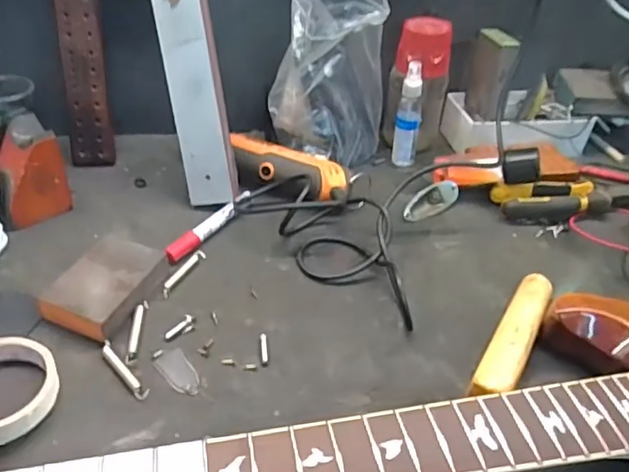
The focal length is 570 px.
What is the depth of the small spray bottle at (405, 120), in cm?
71.4
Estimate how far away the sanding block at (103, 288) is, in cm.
52.7
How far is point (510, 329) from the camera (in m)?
0.480
